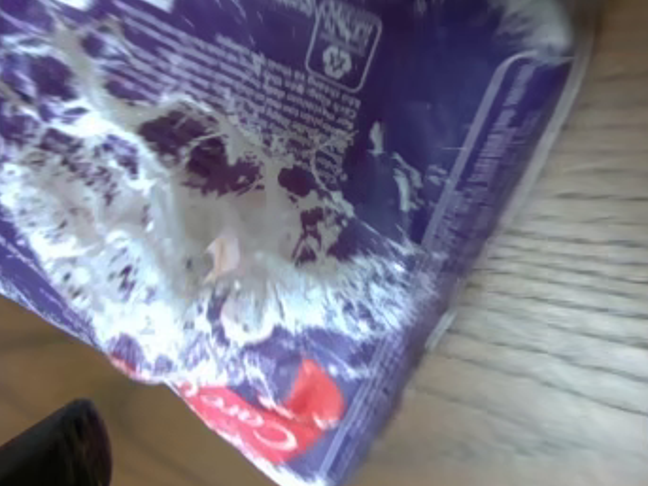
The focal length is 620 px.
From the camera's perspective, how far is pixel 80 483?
9.2 cm

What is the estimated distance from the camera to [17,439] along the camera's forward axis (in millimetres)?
82

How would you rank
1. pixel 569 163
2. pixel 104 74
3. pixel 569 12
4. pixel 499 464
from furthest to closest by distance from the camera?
pixel 499 464, pixel 569 163, pixel 104 74, pixel 569 12

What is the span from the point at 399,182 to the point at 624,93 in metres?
0.06

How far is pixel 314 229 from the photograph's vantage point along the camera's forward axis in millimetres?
101

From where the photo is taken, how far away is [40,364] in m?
0.29

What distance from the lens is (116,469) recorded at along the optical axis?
0.977 ft

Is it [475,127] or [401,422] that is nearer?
[475,127]

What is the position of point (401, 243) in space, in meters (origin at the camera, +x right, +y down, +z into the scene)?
(0.013, 0.000, 0.098)

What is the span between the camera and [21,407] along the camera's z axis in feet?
1.04

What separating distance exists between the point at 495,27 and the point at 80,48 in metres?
0.07

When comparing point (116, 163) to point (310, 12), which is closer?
point (310, 12)

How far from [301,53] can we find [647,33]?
73 millimetres

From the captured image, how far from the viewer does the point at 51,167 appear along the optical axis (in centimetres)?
12.4

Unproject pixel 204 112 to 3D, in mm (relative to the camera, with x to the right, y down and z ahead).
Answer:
(-19, -21, 100)

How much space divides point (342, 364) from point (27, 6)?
0.287ft

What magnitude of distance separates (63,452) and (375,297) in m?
0.05

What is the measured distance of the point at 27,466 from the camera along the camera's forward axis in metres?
0.08

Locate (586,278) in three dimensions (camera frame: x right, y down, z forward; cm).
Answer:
(6.3, 0.9, 14.3)

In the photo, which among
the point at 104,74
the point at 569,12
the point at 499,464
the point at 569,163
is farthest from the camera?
the point at 499,464

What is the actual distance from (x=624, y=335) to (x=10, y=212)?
0.14 m

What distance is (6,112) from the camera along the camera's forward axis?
0.13 metres

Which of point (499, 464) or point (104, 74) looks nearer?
point (104, 74)
